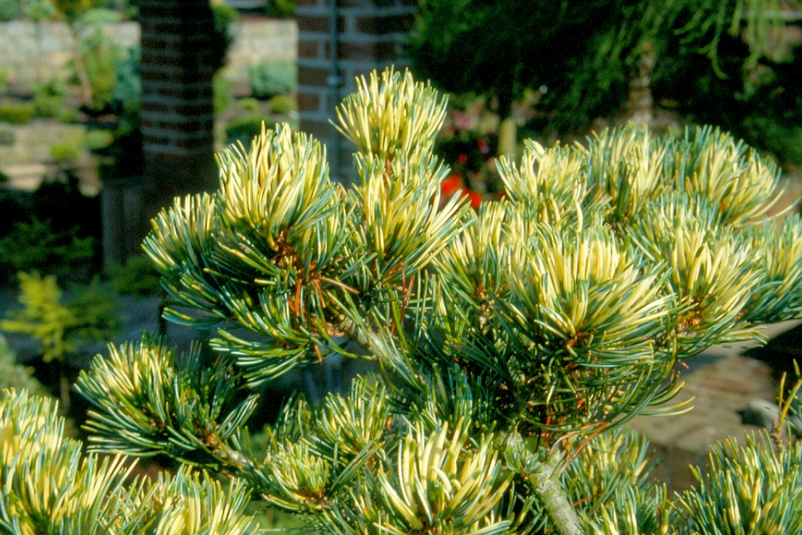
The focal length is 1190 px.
Operator: How long is the red brick at (x=385, y=24) physically?
Robot: Around 0.20 m long.
